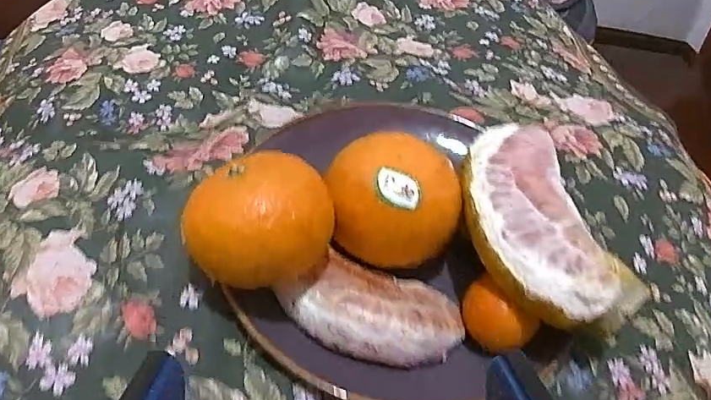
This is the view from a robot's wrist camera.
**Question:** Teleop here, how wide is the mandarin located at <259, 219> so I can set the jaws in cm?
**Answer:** 6.1

